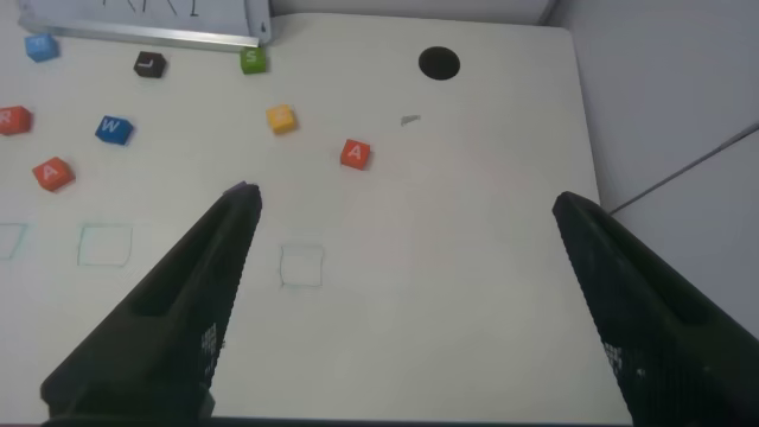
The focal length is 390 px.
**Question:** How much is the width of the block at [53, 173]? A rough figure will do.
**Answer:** 4 cm

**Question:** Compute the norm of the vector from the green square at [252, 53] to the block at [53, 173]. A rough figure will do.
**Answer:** 28 cm

